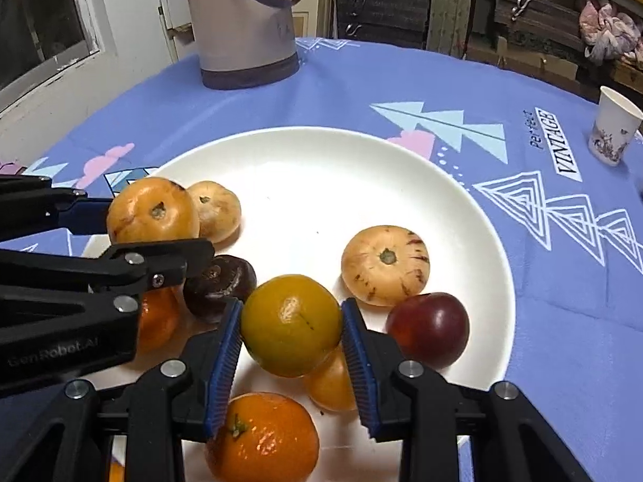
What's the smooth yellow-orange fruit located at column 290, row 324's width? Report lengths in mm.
34 millimetres

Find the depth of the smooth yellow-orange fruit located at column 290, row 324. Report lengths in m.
0.099 metres

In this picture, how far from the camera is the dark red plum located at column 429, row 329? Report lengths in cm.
12.2 centimetres

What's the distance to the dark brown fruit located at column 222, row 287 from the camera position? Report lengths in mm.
163 millimetres

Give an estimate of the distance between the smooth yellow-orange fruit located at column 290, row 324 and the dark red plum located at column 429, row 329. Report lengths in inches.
2.5 inches

